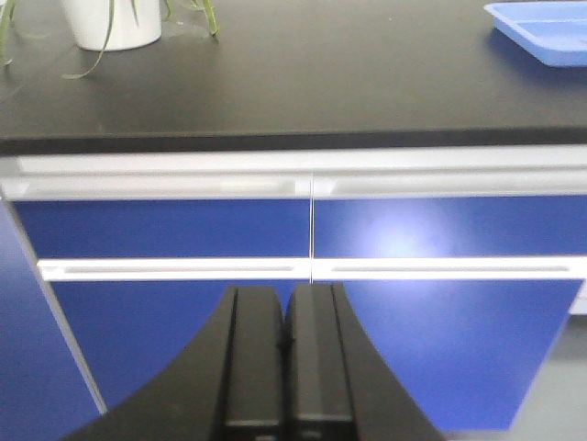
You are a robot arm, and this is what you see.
Question: Estimate how far from the lens the surface at 101,55 is. Give it in millimetres. Return JSON.
Answer: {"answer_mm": 684}

Question: Tell which is farther away: the surface at 267,108 or the surface at 309,74. Return JSON.
Answer: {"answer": "surface at 309,74"}

Question: The surface at 537,288 is how far from the surface at 101,55 (millimetres)? Return JSON.
Answer: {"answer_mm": 708}

Question: The surface at 386,283 — depth (millimetres)? Return JSON.
Answer: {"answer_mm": 625}

Question: What's the range from the camera to the surface at 437,135 (millimetres)? Return JSON.
Answer: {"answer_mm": 475}

